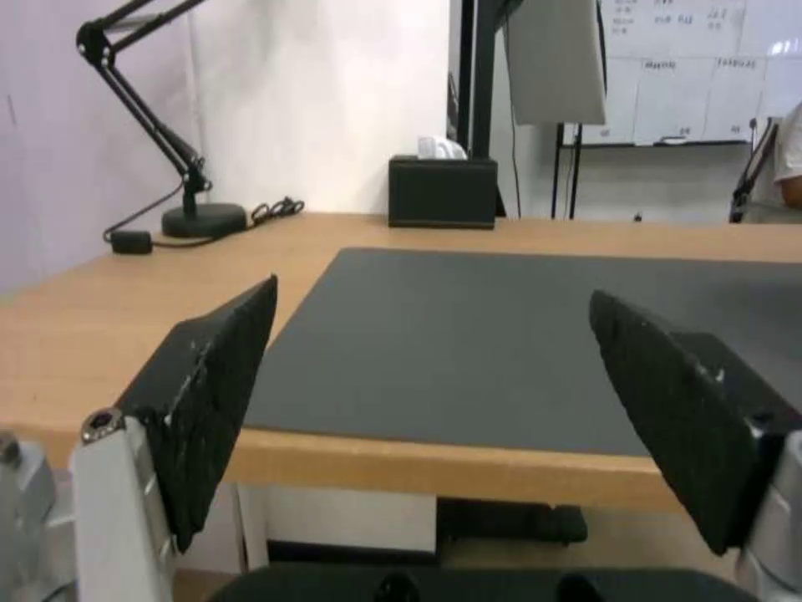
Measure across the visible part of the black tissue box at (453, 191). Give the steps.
Real span ≈ 19.8 cm
Endpoints: (389, 190), (495, 193)
Span in the image = √((495 - 389)² + (193 - 190)²) = 106 px
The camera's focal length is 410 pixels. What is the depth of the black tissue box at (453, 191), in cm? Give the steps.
Depth = focal length · real span / span in the image = 410 · 19.8 / 106 = 76.6 cm
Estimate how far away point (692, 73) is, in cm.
258.5
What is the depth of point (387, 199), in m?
0.897
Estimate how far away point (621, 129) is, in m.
2.669
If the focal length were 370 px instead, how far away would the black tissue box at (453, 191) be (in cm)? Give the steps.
Depth = focal length · real span / span in the image = 370 · 19.8 / 106 = 69.1 cm
